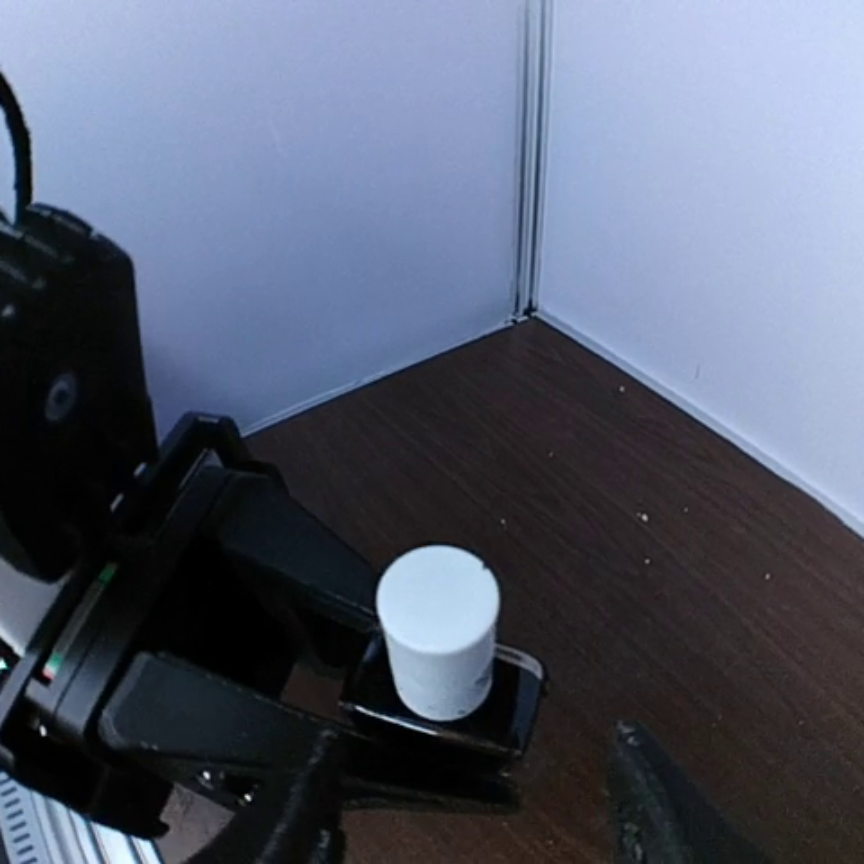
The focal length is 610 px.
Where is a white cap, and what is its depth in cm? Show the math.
Position in the image: (440, 602)
Endpoints: (386, 633), (494, 633)
Apparent span = 494 - 386 = 108 px
Actual span: about 1.4 cm
Depth = focal length * actual span / apparent span = 610 * 1.4 / 108 = 7.9 cm
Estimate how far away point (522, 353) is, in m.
0.812
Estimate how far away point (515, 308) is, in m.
0.930
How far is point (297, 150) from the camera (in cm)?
60.0
